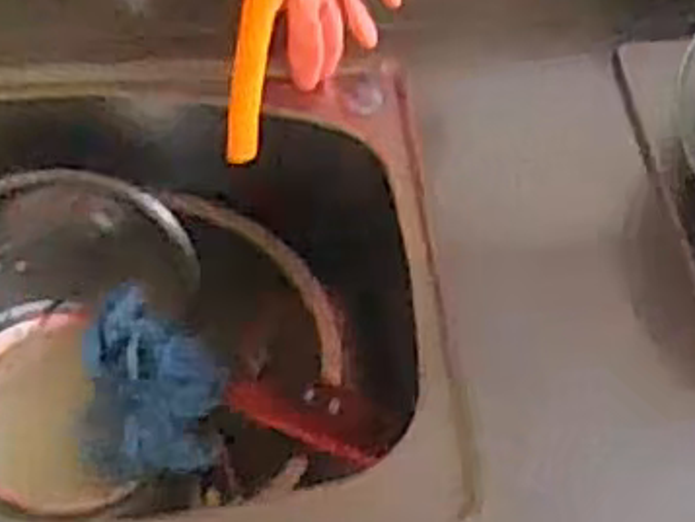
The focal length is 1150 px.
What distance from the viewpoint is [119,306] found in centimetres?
80.2

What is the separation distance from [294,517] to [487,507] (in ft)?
0.47

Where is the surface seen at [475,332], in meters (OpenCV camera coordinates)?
(0.098, 0.054, 0.878)

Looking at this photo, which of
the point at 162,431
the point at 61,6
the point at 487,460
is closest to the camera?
the point at 162,431

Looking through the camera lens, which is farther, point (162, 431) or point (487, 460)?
point (487, 460)

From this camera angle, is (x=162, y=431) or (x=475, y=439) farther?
(x=475, y=439)

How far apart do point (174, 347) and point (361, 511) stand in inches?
6.89

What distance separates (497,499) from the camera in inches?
32.95

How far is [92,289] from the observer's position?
2.845 feet

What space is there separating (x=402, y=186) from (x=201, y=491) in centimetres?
25.1

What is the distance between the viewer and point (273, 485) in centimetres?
75.6

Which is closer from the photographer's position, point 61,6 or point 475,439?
point 475,439

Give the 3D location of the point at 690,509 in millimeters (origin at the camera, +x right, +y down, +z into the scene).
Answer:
(231, 167, 773)

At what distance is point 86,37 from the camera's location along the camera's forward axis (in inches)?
38.40

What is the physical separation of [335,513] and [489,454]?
0.12 m

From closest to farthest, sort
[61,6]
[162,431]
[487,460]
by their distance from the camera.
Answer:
[162,431], [487,460], [61,6]

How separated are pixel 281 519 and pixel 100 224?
0.844 ft

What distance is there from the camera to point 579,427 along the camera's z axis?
829 millimetres

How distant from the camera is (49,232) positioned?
851 millimetres

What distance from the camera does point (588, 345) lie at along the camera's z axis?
0.84 m

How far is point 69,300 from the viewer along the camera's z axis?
84.0 cm

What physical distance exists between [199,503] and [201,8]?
17.63 inches

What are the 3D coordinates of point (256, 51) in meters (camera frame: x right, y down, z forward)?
(-0.059, -0.135, 0.746)
